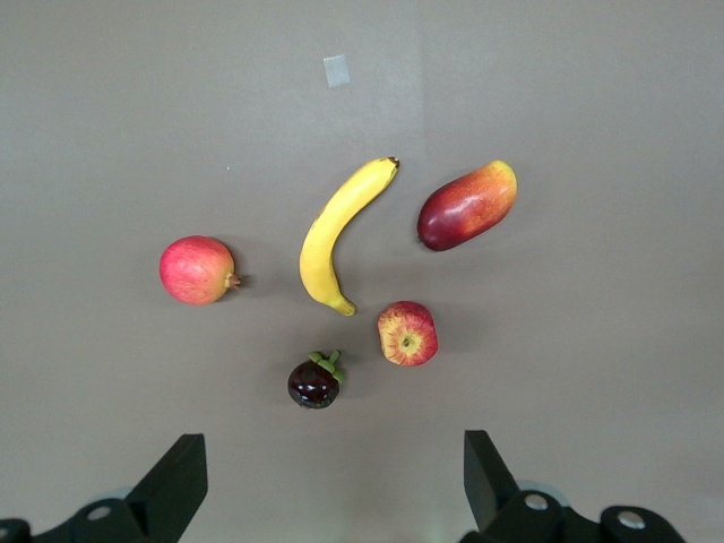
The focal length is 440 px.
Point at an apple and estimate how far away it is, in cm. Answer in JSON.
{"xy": [407, 334], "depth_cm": 47.8}
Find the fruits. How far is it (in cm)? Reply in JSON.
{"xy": [313, 386], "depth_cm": 50.9}
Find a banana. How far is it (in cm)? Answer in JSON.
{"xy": [336, 231], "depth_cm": 48.1}
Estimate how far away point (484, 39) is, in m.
0.464
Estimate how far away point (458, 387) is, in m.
0.561
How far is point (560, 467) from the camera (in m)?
0.588
